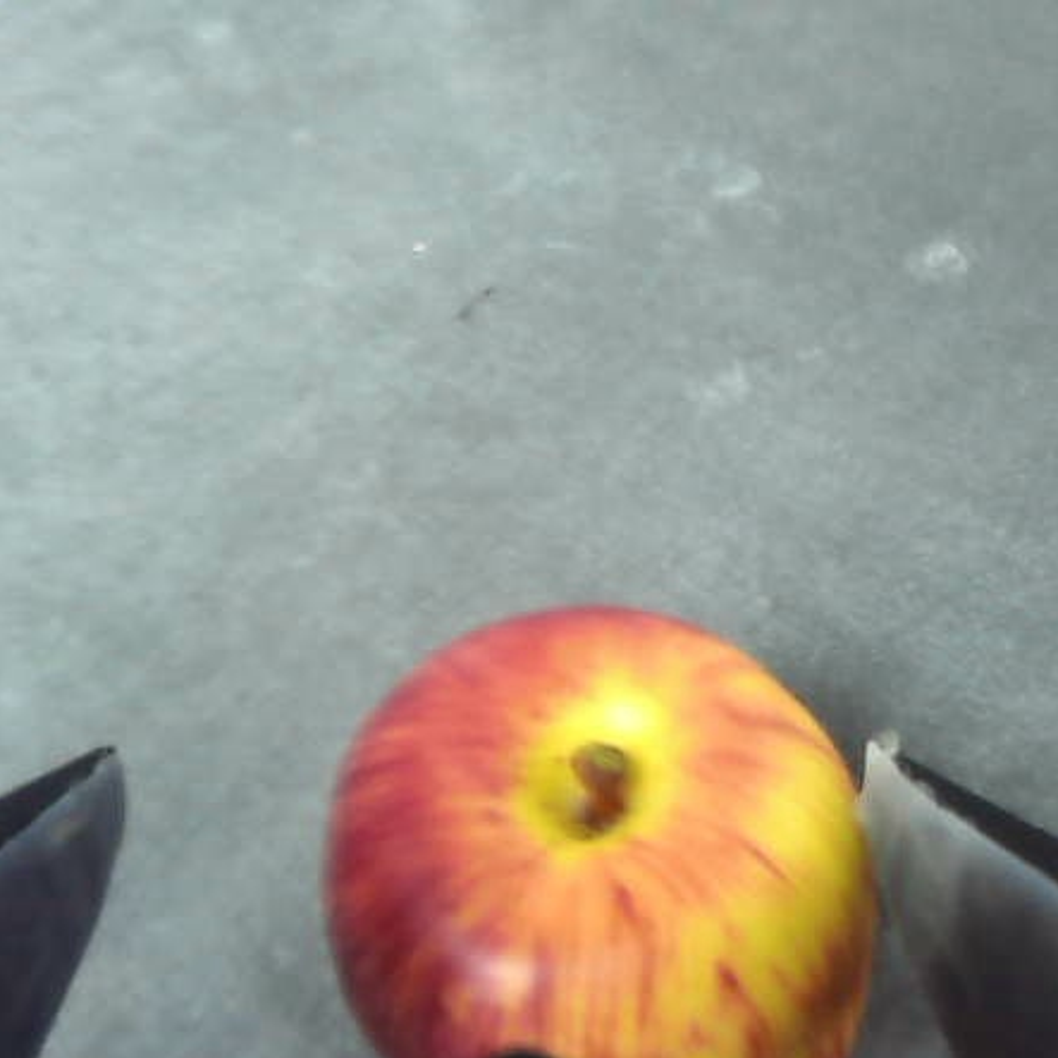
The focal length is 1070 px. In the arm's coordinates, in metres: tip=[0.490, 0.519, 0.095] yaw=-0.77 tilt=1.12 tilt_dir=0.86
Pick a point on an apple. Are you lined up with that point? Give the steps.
Apple: at (595, 872)
Going straight down, the gripper lands at: (507, 777)
Offset right in the image: about 0.011 m
Offset up in the image: about -0.016 m
Image right, in the arm's axes = (cos(yaw), sin(yaw)) = (cos(-0.77), sin(-0.77)) = (0.718, -0.696)
Image up, in the arm's axes = (-sin(yaw), cos(yaw)) = (0.696, 0.718)
Move = offset right * image right + offset up * image up = 0.011 * (0.718, -0.696) + (-0.016) * (0.696, 0.718) = (-0.003, -0.019) m
New position = tip + move = (0.490, 0.519) + (-0.003, -0.019) = (0.487, 0.500) m
Length of the move = sqrt((-0.003)^2 + (-0.019)^2) = 0.019 m
Lined up (within 0.02 m)? 0.019 < 0.02, so yes
